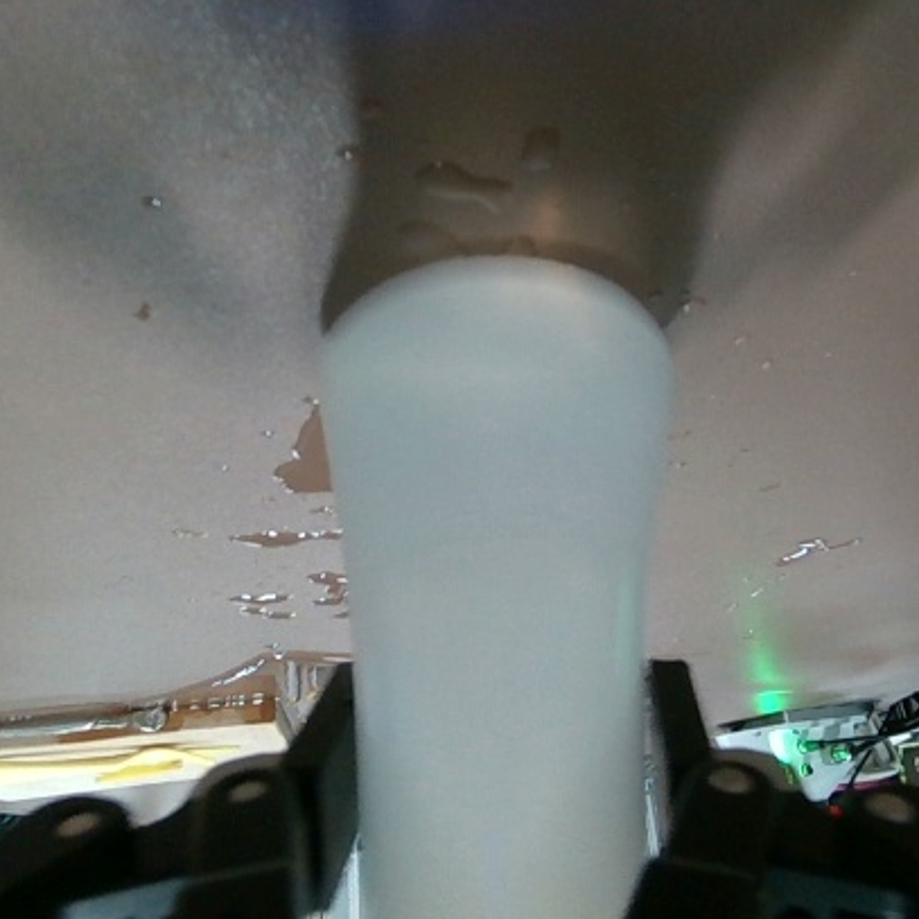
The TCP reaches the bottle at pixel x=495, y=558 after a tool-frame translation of 0.2 centimetres to the left, 3.4 centimetres up and 2.1 centimetres back.
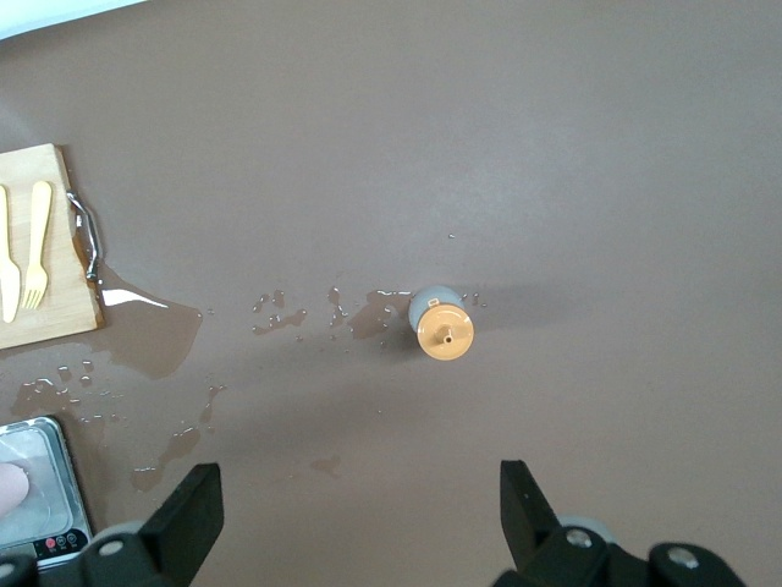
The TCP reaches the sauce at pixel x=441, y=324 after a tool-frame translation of 5.8 centimetres to the right, 0.0 centimetres up and 28.0 centimetres forward.
